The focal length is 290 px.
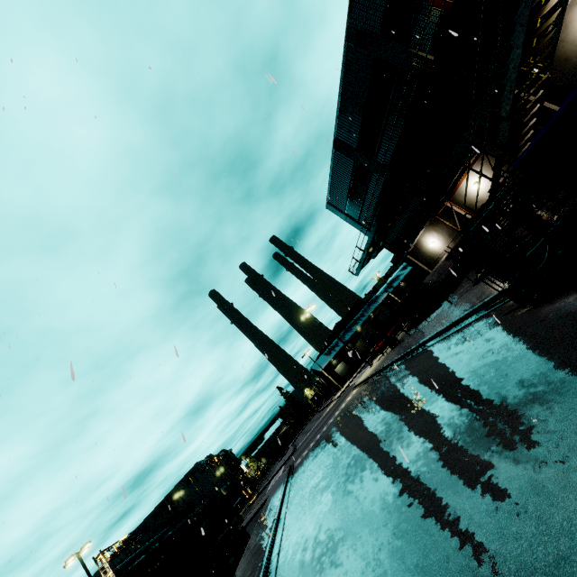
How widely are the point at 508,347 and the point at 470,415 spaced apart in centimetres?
192

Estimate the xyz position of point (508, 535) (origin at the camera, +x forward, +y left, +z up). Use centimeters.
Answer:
(312, -237, -268)

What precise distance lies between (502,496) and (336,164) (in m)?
27.6

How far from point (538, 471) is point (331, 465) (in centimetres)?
1243

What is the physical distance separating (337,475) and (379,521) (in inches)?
248

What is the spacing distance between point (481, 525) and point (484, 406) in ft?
8.27

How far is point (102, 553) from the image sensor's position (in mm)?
29156

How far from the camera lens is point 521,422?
4.27 m

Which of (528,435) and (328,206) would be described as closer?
(528,435)

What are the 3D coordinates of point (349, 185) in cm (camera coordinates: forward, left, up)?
(2795, -590, 1000)

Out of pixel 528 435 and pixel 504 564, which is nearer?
pixel 504 564

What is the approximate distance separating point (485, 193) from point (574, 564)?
21686 mm

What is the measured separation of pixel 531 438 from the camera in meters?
3.86

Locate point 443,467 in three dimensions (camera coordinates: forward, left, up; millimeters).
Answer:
(5227, -2801, -3242)

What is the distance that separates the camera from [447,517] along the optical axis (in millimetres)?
4168

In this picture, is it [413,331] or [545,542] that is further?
[413,331]

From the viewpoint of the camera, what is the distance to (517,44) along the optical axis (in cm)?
769

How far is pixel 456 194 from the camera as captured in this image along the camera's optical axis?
67.8ft

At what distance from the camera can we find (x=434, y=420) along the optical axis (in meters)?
7.13

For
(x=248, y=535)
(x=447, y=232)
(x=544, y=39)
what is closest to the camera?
(x=544, y=39)

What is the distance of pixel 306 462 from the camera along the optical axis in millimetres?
23016

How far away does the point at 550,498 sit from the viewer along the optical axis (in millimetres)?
3016

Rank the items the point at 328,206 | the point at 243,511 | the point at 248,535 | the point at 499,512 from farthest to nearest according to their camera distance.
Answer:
the point at 243,511 > the point at 328,206 > the point at 248,535 > the point at 499,512
